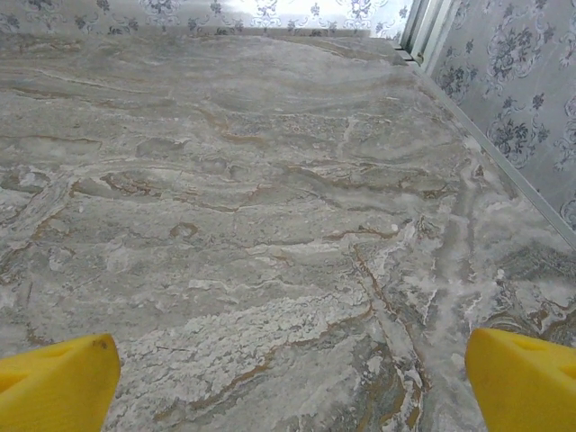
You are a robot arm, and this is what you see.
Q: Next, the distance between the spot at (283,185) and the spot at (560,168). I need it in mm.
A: About 255 mm, straight-line.
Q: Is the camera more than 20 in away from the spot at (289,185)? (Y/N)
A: N
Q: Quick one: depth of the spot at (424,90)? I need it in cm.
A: Roughly 33.5 cm.
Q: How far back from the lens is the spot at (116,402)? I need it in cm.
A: Roughly 13.8 cm from the viewpoint.
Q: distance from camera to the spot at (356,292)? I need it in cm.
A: About 18.1 cm from the camera.
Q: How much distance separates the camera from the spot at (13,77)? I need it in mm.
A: Roughly 282 mm.
